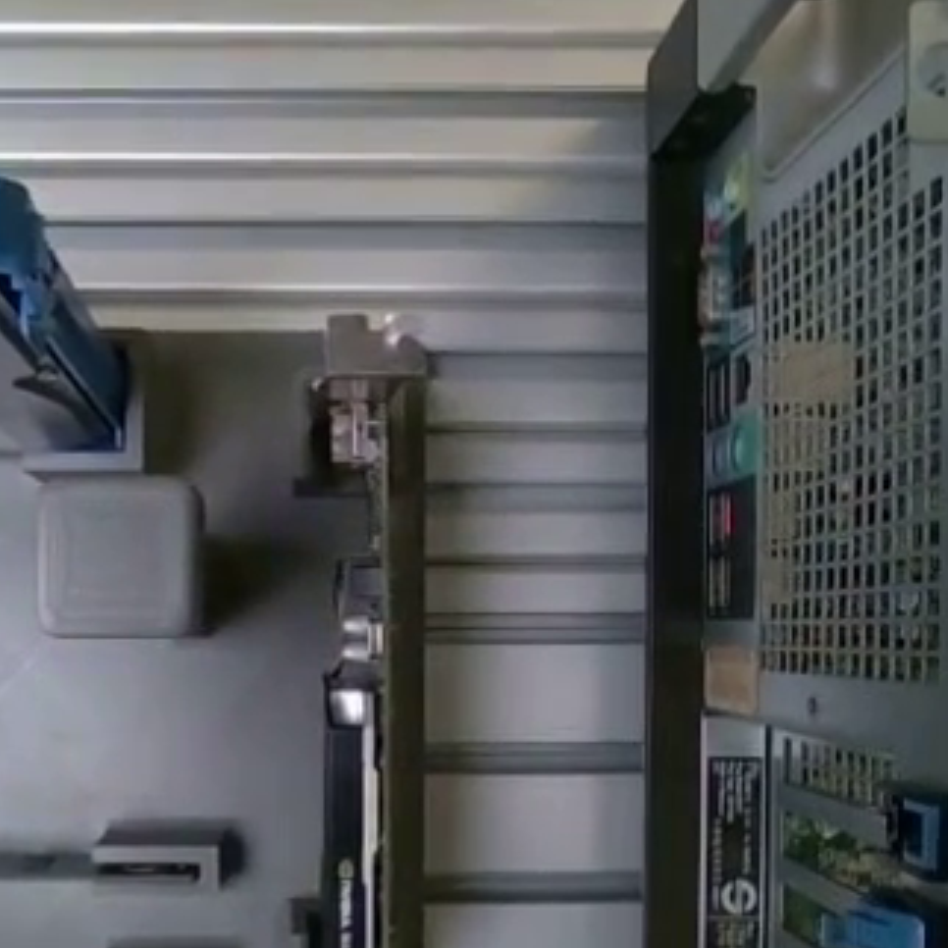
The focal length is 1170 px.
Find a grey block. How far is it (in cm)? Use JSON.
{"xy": [119, 540], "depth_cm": 20.6}
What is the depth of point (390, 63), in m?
0.35
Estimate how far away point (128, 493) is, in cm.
20.6
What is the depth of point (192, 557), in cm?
20.7
